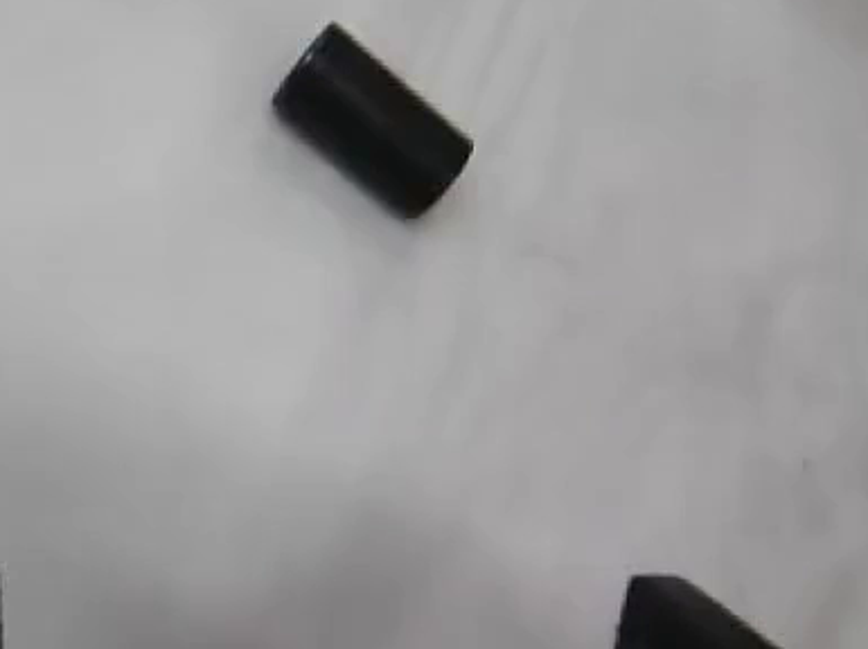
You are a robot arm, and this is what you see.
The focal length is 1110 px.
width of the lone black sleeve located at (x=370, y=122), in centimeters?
1.9 centimeters
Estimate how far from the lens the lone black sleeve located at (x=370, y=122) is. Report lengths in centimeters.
19.4 centimeters
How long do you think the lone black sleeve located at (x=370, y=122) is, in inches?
1.4 inches
